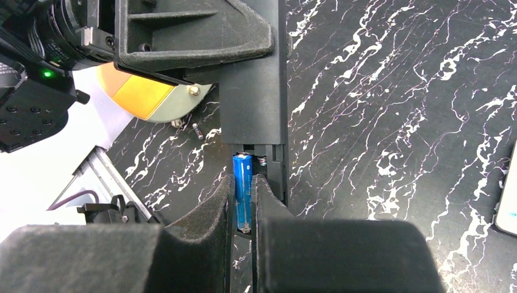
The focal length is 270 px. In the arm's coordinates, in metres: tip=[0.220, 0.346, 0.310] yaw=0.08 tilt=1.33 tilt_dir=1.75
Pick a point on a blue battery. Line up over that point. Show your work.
Blue battery: pixel (242, 168)
Going straight down, the gripper lands at: (328, 237)
Error right in the image ≈ 0.004 m
Error up in the image ≈ 0.003 m
Image right, in the arm's axes = (cos(yaw), sin(yaw)) = (cos(0.08), sin(0.08)) = (0.997, 0.080)
Image up, in the arm's axes = (-sin(yaw), cos(yaw)) = (-0.080, 0.997)
Move = error right × image right + error up × image up = 0.004 × (0.997, 0.080) + 0.003 × (-0.080, 0.997) = (0.004, 0.003) m
New position = tip + move = (0.220, 0.346) + (0.004, 0.003) = (0.224, 0.349) m
Distance to move = √(0.004² + 0.003²) = 0.005 m
Lined up to begin with (within 0.02 m)? 0.005 < 0.02, so yes
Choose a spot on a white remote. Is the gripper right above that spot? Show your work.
White remote: pixel (503, 217)
Going straight down, the gripper lands at: (328, 237)
Error right in the image ≈ 0.215 m
Error up in the image ≈ 0.009 m
Image right, in the arm's axes = (cos(yaw), sin(yaw)) = (cos(0.08), sin(0.08)) = (0.997, 0.080)
Image up, in the arm's axes = (-sin(yaw), cos(yaw)) = (-0.080, 0.997)
Move = error right × image right + error up × image up = 0.215 × (0.997, 0.080) + 0.009 × (-0.080, 0.997) = (0.214, 0.026) m
New position = tip + move = (0.220, 0.346) + (0.214, 0.026) = (0.434, 0.372) m
Distance to move = √(0.214² + 0.026²) = 0.216 m
Lined up (within 0.02 m)? 0.216 ≥ 0.02, so no
